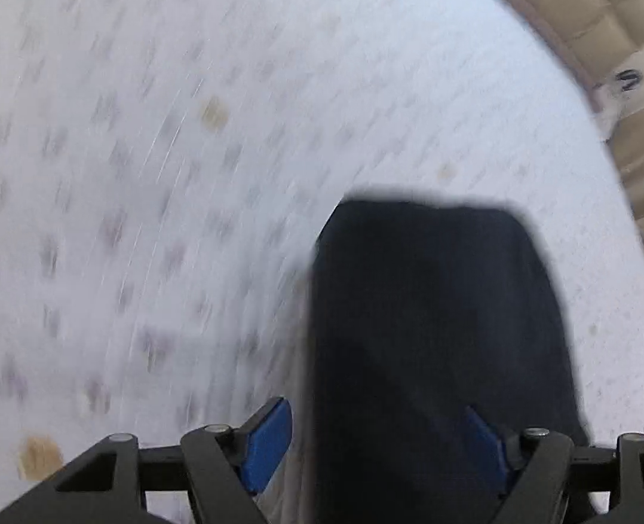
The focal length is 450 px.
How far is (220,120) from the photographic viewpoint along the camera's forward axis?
296 millimetres

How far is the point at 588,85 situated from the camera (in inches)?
63.82

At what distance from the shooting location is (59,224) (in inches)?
8.00

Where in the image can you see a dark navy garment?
[435,350]

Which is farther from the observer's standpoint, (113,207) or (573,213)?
(573,213)

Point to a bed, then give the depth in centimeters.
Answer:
(142, 116), 25.8 centimeters

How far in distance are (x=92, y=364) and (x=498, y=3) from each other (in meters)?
1.51

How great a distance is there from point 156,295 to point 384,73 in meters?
0.37

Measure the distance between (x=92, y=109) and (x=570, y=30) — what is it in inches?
74.37

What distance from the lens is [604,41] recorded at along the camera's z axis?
1.47 metres

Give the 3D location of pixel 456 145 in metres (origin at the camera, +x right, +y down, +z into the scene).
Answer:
(0.159, -0.144, 0.511)

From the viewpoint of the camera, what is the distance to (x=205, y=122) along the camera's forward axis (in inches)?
11.30

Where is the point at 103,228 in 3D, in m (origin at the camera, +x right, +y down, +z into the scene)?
(-0.117, -0.019, 0.218)

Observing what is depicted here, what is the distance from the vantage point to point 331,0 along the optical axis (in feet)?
1.56

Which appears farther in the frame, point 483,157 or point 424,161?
point 483,157

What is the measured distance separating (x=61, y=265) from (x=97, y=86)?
4.83 inches

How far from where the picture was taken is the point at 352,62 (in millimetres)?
440

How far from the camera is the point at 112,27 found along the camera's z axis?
0.27 meters

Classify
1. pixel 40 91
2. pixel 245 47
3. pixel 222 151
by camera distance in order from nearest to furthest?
pixel 40 91 < pixel 222 151 < pixel 245 47
